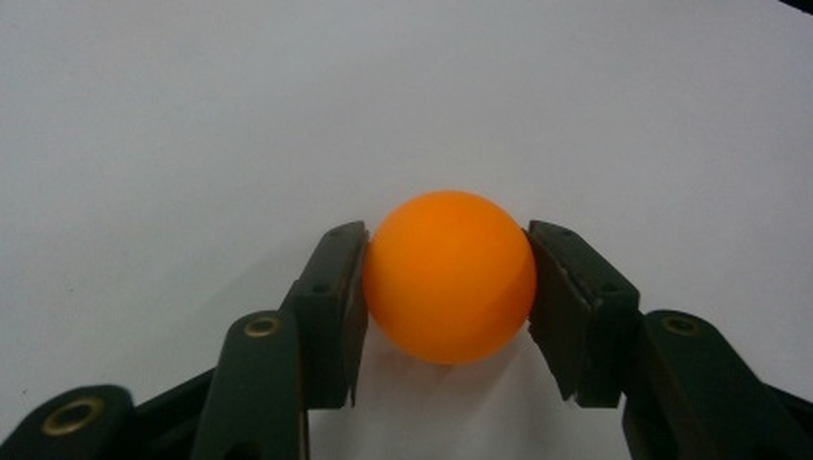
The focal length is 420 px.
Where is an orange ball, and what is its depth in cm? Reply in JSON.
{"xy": [449, 269], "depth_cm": 7.0}
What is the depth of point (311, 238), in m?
0.13
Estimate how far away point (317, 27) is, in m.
0.18
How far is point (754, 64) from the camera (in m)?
0.21
